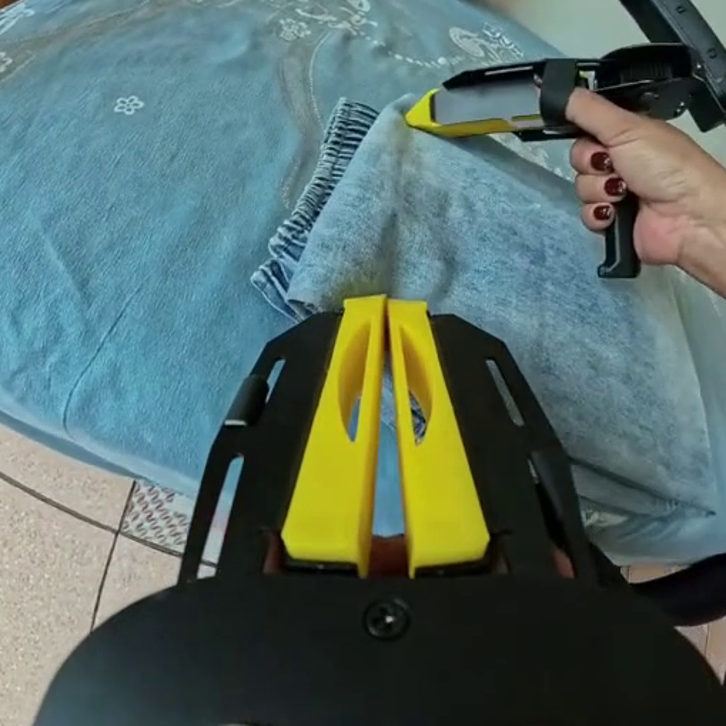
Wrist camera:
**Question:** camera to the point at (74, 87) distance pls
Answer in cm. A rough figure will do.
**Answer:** 23

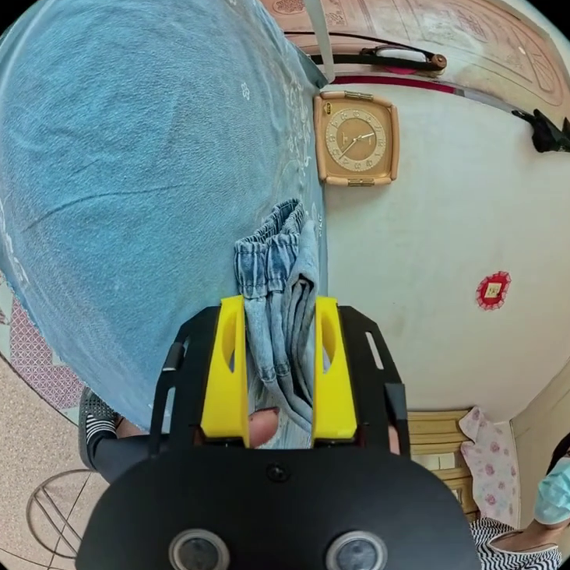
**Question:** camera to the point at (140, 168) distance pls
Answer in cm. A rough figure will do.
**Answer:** 10

